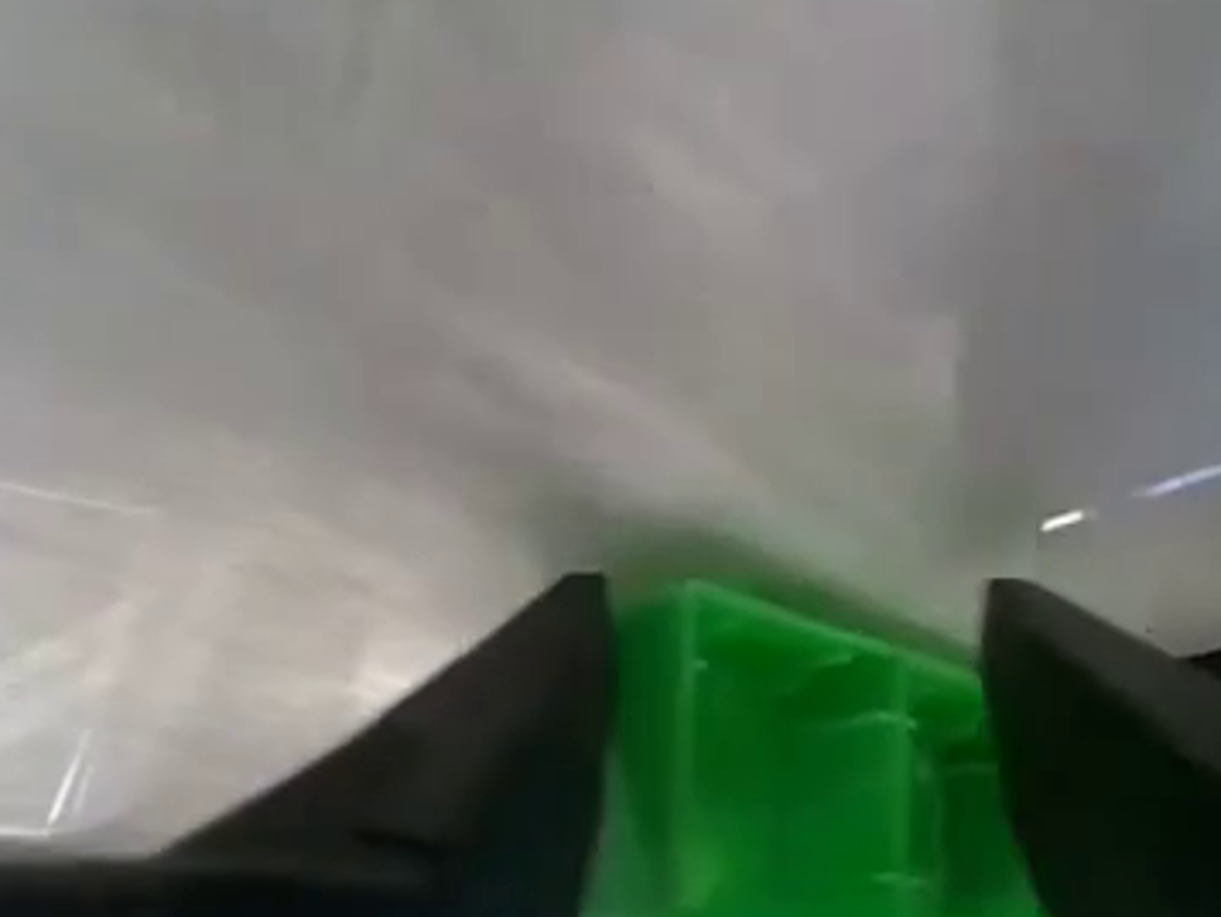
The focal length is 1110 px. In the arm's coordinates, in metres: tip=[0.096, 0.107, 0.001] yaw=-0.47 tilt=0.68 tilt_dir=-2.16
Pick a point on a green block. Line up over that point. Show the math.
Green block: at (795, 788)
Going straight down, the gripper lands at: (809, 616)
Gap right in the image ≈ 0.000 m
Gap up in the image ≈ -0.004 m
Image right, in the arm's axes = (cos(yaw), sin(yaw)) = (cos(-0.47), sin(-0.47)) = (0.892, -0.453)
Image up, in the arm's axes = (-sin(yaw), cos(yaw)) = (0.453, 0.892)
Move = gap right × image right + gap up × image up = 0.000 × (0.892, -0.453) + (-0.004) × (0.453, 0.892) = (-0.002, -0.004) m
Target = tip + move = (0.096, 0.107) + (-0.002, -0.004) = (0.094, 0.103) m
Length of the move = √((-0.002)² + (-0.004)²) = 0.004 m
Lined up before moving (within 0.02 m)? 0.004 < 0.02, so yes
